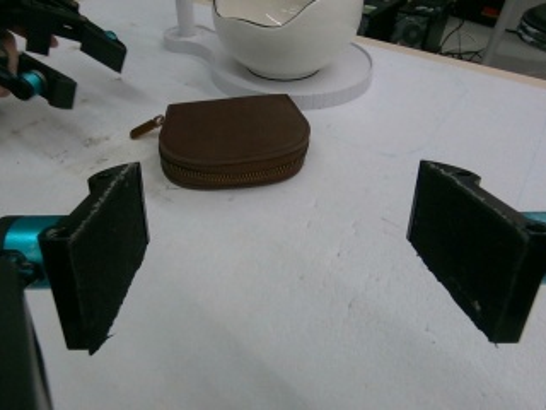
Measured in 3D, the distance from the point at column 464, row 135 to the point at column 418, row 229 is twenty-four centimetres.
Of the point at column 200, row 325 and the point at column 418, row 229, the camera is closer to the point at column 418, row 229.
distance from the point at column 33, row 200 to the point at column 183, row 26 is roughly twenty-nine centimetres
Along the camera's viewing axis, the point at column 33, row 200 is twenty-four centimetres out.
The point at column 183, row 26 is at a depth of forty-three centimetres.
